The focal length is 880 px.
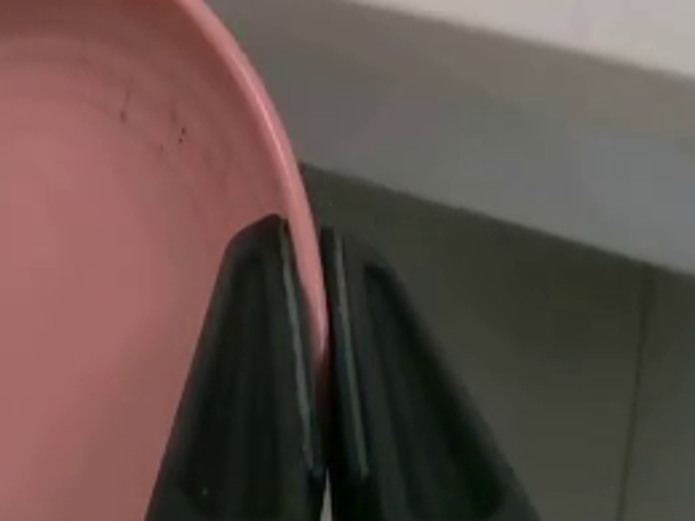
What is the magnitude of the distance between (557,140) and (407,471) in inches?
6.03

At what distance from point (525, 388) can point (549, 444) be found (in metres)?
0.051

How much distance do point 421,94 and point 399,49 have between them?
13 mm

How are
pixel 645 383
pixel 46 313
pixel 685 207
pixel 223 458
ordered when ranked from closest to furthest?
pixel 223 458
pixel 46 313
pixel 685 207
pixel 645 383

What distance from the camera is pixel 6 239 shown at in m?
0.157

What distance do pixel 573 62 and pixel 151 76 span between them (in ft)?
0.363

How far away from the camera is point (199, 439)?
84 mm

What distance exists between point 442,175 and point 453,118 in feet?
0.066

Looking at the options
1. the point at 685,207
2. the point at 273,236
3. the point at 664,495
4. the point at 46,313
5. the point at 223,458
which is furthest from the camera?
the point at 664,495

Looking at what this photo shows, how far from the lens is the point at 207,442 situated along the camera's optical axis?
8.4 cm

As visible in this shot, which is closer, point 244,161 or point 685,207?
point 244,161

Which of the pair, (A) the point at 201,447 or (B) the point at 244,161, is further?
(B) the point at 244,161

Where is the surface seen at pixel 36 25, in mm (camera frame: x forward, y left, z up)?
(154, 57, 43)

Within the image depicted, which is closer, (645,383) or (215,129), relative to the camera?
(215,129)

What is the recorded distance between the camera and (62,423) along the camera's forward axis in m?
0.146

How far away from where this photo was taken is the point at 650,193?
22.3 cm

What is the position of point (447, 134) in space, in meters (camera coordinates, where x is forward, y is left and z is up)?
(0.232, -0.025, 0.033)

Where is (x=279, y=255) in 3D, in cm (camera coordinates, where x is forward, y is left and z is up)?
(10.8, 0.9, 0.1)

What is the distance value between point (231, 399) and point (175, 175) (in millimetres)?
62

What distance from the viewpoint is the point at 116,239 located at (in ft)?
0.482

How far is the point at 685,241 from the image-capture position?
9.10 inches

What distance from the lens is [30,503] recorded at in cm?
14.6

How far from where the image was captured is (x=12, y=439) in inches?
5.92
